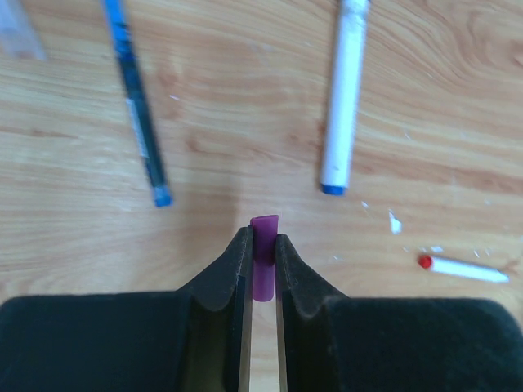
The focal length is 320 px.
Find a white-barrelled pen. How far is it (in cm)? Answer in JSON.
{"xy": [349, 49], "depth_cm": 18.0}
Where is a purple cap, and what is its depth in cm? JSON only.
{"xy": [264, 224], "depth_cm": 14.1}
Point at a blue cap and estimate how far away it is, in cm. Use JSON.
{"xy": [329, 189], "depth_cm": 19.1}
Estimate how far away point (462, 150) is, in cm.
22.5
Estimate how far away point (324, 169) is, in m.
0.192
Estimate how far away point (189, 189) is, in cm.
18.1
